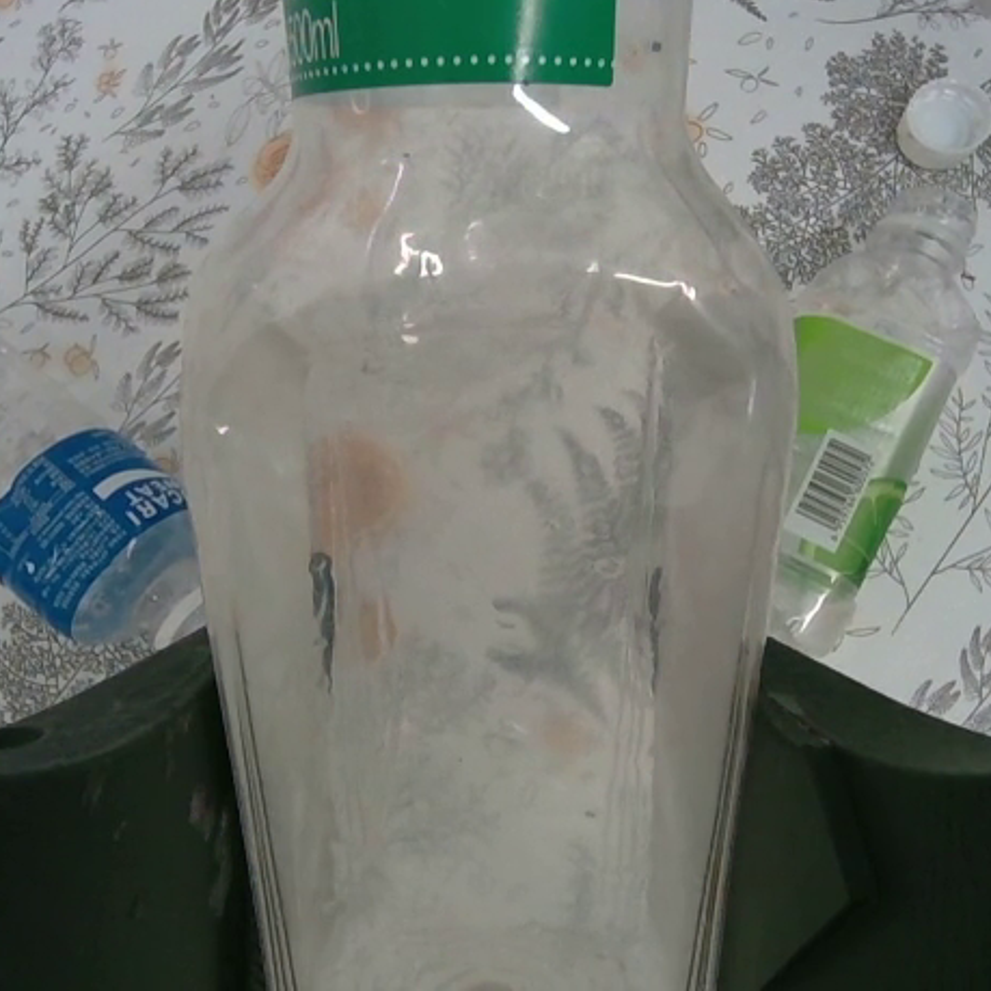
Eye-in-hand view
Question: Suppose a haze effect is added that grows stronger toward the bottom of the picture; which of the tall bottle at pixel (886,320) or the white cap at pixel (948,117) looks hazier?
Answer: The tall bottle

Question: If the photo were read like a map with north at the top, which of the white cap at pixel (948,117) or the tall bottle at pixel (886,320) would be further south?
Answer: The tall bottle

